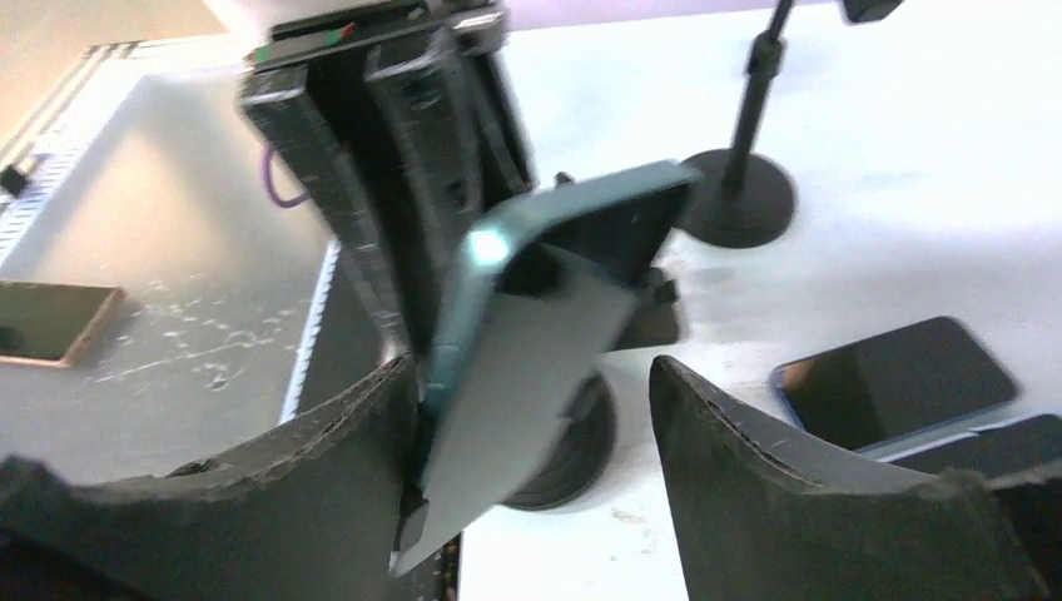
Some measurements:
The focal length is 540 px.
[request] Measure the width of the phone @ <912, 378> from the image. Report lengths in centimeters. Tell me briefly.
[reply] Probably around 7.2 centimeters.
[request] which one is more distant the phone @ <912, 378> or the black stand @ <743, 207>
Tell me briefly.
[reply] The black stand.
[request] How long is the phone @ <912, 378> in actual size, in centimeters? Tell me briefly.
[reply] close to 14.6 centimeters
